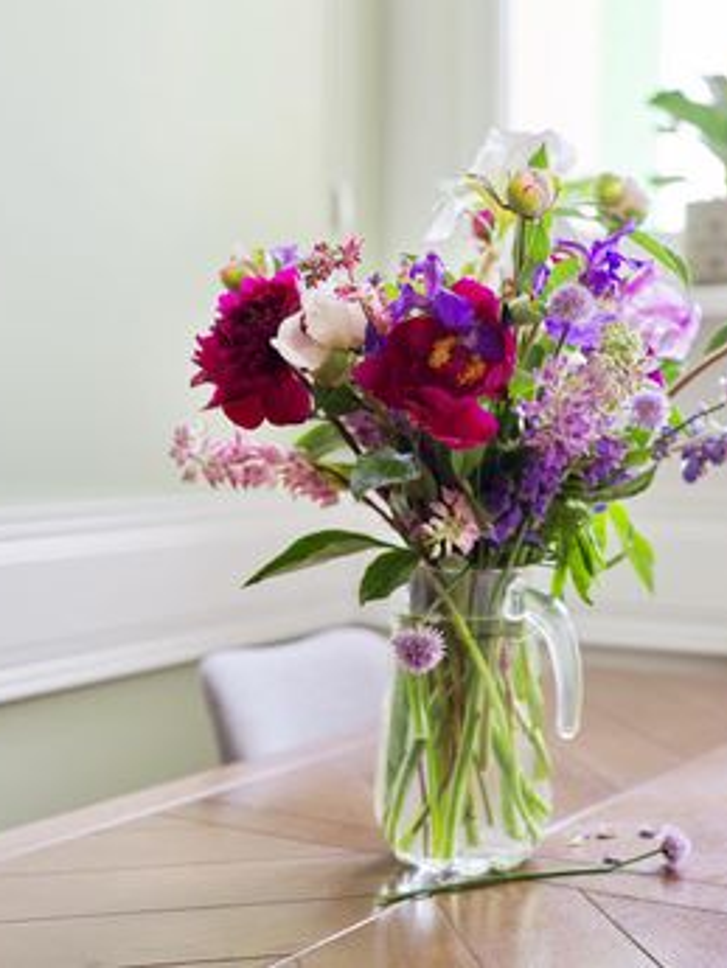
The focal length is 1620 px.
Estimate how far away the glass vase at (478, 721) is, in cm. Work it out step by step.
Edge pixels: (508, 570), (457, 875)
Actual size ≈ 23.7 cm
Apparent size = √((508 − 457)² + (875 − 570)²) = 309 px
Depth = focal length × actual size ÷ apparent size = 1620 × 23.7 ÷ 309 = 124.3 cm
